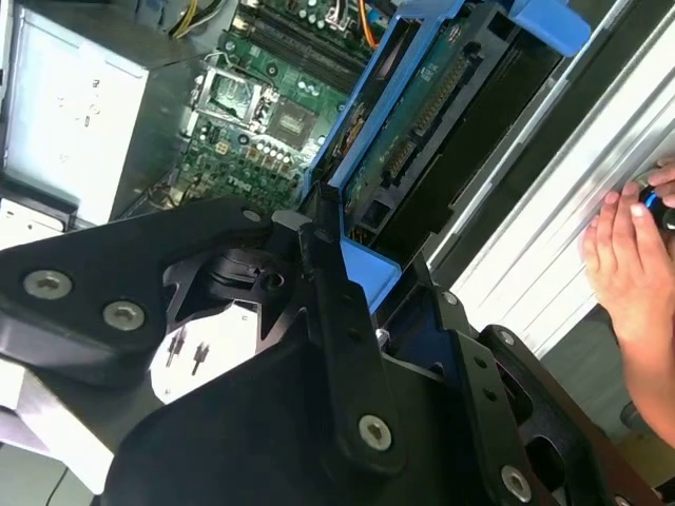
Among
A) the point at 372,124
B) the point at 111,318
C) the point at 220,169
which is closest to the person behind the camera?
the point at 111,318

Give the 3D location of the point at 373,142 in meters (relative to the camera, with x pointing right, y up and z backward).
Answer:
(0.013, 0.037, -0.142)

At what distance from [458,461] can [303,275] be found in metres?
0.050

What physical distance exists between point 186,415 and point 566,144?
48.7 cm

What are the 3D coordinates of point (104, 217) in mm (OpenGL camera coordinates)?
(-177, 26, -318)

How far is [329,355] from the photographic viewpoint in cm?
7.3

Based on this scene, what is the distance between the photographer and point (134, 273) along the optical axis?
0.075 meters

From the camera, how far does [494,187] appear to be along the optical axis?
11.32 inches

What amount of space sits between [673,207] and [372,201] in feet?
1.453

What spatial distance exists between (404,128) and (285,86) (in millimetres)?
313

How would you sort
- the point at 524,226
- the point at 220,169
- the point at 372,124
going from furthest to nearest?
the point at 524,226
the point at 220,169
the point at 372,124

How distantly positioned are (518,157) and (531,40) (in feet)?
0.615

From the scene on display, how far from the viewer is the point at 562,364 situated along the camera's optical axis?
1.703m

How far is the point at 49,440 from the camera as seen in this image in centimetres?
6.6

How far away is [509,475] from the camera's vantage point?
6.8cm

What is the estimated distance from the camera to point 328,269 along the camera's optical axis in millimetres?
99

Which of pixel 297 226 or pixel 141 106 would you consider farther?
pixel 141 106

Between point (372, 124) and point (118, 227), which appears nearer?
point (118, 227)

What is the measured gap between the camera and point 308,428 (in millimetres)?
68

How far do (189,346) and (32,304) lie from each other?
1.839 ft

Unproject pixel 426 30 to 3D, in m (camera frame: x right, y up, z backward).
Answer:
(0.029, 0.070, -0.132)

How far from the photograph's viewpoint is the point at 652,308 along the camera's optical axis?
1.562 feet

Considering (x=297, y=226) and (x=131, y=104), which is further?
(x=131, y=104)
